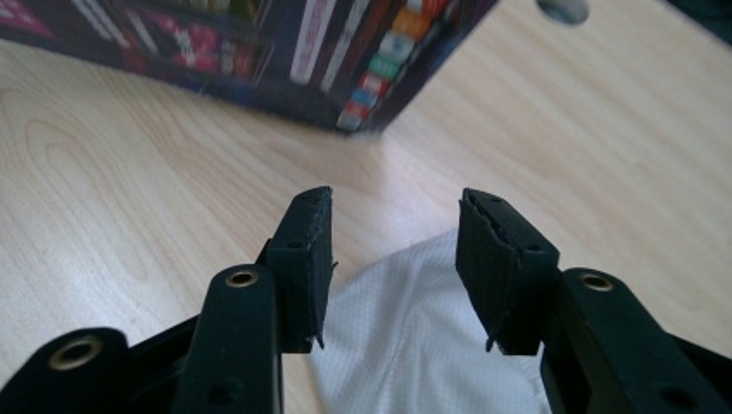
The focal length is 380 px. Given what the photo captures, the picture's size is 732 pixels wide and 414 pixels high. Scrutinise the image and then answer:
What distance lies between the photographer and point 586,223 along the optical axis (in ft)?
0.802

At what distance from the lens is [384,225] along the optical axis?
0.226m

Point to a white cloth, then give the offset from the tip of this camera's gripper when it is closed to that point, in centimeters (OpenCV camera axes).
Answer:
(432, 354), offset (2.7, 7.3, 9.0)

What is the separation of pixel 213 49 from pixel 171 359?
17.3 centimetres

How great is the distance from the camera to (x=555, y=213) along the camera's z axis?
245 millimetres

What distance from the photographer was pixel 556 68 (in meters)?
0.293

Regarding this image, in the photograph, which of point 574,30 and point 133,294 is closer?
point 133,294

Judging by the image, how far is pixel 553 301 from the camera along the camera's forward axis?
0.071m

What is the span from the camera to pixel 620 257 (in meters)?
0.238

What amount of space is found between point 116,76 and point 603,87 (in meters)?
0.352

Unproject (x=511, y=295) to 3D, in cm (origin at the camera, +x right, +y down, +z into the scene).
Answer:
(2.9, 1.7, 7.3)

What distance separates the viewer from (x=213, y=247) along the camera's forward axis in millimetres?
209

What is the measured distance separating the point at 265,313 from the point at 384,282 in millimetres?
153

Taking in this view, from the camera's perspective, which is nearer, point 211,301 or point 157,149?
point 211,301

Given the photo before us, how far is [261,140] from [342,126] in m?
0.052

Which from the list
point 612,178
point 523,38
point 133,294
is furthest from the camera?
point 523,38

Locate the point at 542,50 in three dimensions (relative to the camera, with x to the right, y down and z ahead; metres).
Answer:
(0.142, -0.125, 0.299)

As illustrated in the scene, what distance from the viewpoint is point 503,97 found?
0.903 feet
